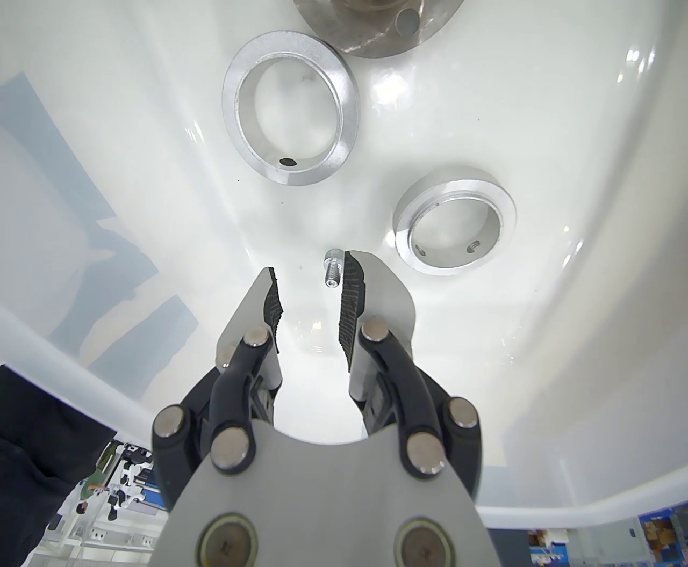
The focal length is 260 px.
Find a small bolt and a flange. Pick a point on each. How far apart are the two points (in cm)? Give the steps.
Small bolt: at (333, 262), depth ≈ 13.7 cm
Flange: at (264, 50), depth ≈ 7.8 cm
Gap in the image plane ≈ 6.8 cm
Depth gap = 13.7 - 7.8 = 5.9 cm
Straight-line distance = √(gap in the image plane² + depth gap²) = √(6.8² + 5.9²) = 9.0 cm
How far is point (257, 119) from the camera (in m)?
0.101
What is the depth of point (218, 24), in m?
0.084
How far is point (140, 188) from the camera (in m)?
0.132
